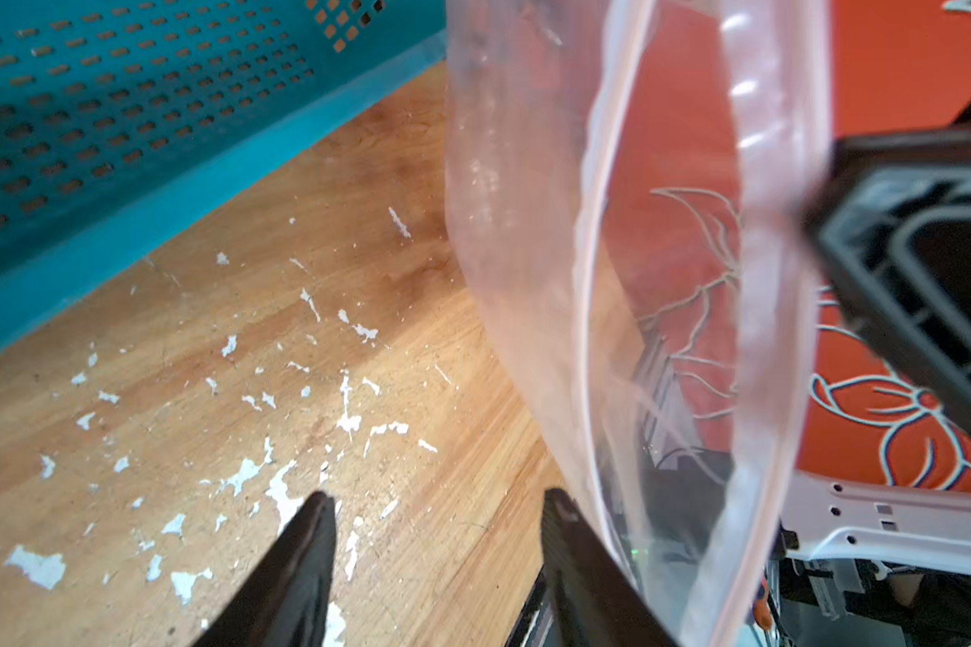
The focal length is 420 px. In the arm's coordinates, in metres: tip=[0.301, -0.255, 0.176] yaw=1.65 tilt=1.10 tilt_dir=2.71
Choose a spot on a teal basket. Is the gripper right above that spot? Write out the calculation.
Teal basket: at (194, 37)
Where the gripper would land: (205, 488)
Error right in the picture ≈ -0.057 m
Error up in the picture ≈ 0.226 m
Picture right, in the arm's axes = (cos(yaw), sin(yaw)) = (cos(1.65), sin(1.65)) = (-0.079, 0.997)
Picture up, in the arm's axes = (-sin(yaw), cos(yaw)) = (-0.997, -0.079)
Move = error right × picture right + error up × picture up = -0.057 × (-0.079, 0.997) + 0.226 × (-0.997, -0.079) = (-0.221, -0.075) m
New position = tip + move = (0.301, -0.255) + (-0.221, -0.075) = (0.080, -0.330) m
Length of the move = √((-0.221)² + (-0.075)²) = 0.233 m
Lined up (within 0.02 m)? 0.233 ≥ 0.02, so no
